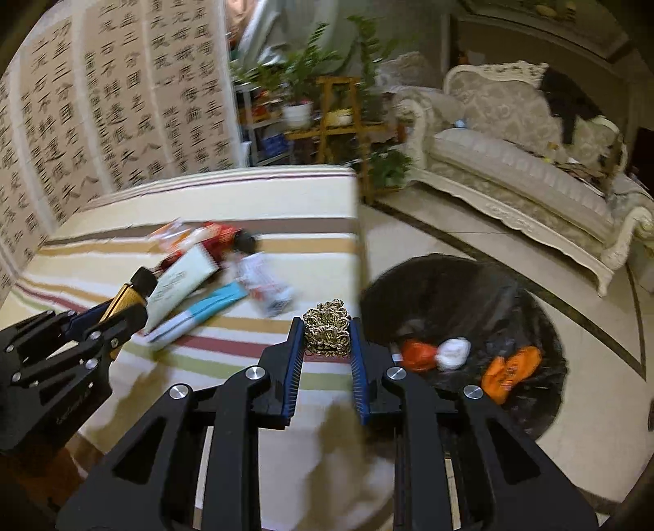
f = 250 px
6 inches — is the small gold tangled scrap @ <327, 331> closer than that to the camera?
Yes.
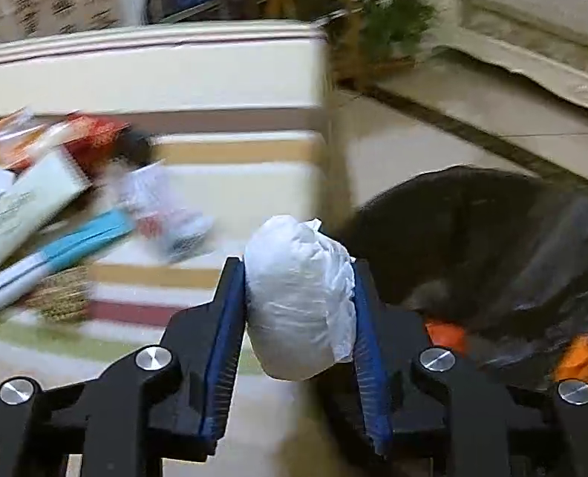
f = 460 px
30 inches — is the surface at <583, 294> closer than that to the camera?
Yes.
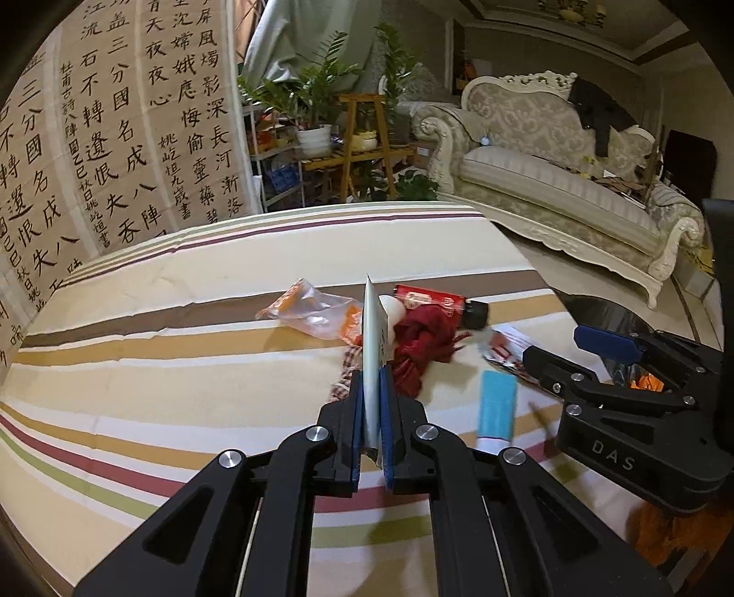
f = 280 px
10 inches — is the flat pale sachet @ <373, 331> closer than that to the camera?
Yes.
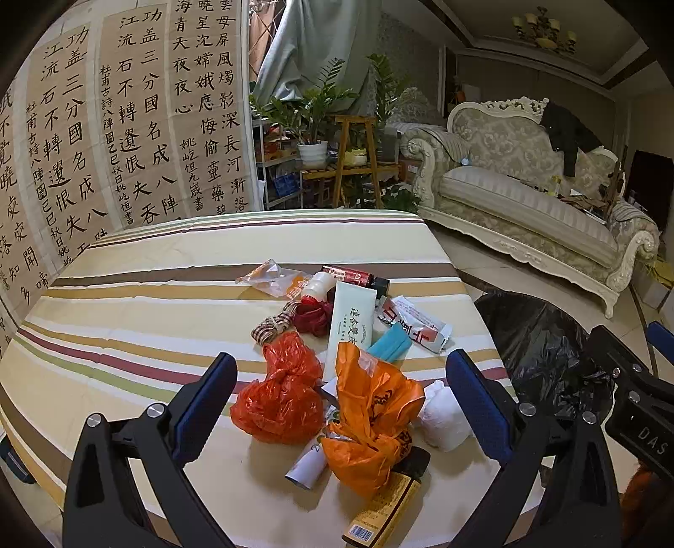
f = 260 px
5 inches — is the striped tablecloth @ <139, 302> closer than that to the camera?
No.
